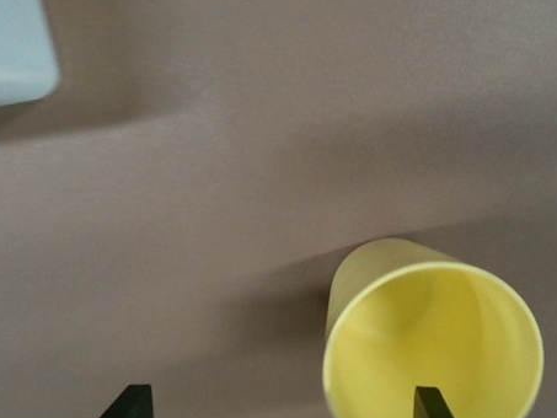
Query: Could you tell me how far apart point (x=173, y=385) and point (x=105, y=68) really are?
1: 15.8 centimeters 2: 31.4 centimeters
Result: 1: 15.8 centimeters
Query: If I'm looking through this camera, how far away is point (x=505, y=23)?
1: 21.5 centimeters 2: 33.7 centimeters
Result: 1: 21.5 centimeters
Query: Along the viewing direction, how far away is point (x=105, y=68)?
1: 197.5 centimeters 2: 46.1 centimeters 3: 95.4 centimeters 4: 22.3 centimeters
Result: 4: 22.3 centimeters
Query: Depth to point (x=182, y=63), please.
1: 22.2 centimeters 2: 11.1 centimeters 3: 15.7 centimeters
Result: 1: 22.2 centimeters
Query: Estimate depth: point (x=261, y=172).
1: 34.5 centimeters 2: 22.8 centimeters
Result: 2: 22.8 centimeters
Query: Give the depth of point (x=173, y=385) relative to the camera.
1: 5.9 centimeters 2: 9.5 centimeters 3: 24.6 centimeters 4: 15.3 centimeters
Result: 3: 24.6 centimeters
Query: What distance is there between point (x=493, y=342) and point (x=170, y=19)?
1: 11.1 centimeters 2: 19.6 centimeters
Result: 2: 19.6 centimeters
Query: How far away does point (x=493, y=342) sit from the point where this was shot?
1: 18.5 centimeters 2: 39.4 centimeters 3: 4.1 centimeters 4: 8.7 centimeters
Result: 1: 18.5 centimeters
